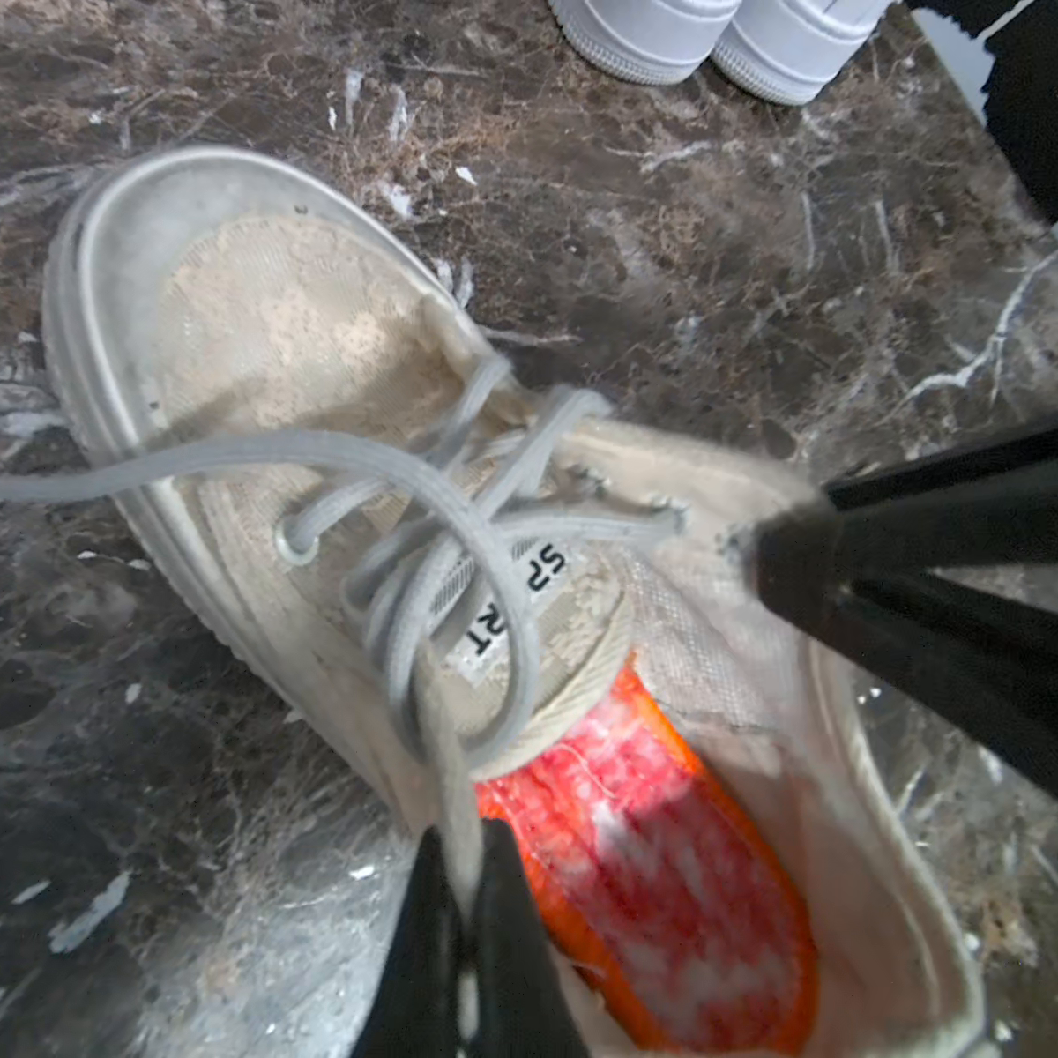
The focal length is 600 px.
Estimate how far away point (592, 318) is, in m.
0.22
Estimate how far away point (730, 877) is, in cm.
13.3
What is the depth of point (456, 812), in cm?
8.7
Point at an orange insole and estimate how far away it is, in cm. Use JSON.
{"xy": [671, 905], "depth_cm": 13.2}
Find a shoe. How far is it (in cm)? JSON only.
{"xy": [788, 46], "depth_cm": 26.3}
